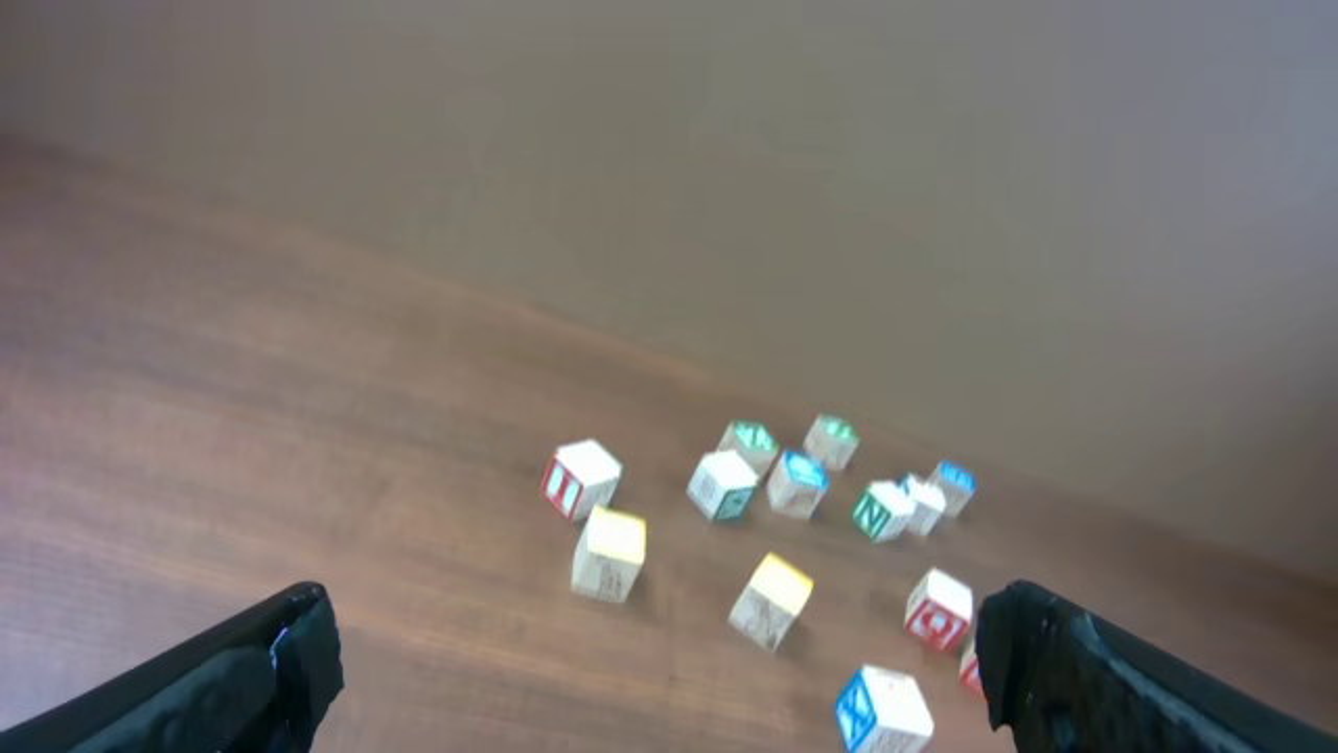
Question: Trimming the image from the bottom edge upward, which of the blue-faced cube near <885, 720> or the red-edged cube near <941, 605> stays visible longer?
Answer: the red-edged cube

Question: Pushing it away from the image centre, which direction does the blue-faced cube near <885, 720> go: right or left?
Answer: right

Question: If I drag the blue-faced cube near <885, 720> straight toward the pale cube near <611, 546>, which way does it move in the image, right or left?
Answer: left

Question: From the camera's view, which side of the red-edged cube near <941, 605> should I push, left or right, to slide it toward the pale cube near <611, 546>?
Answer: right

